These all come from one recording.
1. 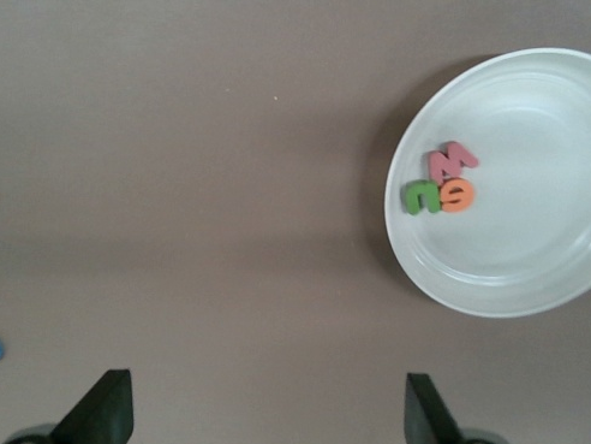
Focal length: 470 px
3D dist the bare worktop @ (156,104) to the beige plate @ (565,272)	33.5 cm
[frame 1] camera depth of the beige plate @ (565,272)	36.2 cm
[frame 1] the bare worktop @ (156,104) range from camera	32.2 cm
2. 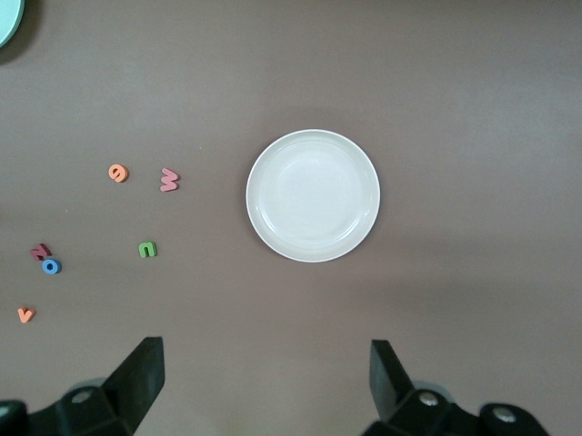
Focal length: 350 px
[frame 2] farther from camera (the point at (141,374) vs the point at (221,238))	the point at (221,238)
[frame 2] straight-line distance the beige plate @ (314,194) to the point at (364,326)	23.6 cm
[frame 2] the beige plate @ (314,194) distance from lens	54.0 cm
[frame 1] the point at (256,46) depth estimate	31.0 cm
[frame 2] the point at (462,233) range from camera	55.1 cm
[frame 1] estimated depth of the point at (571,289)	36.0 cm
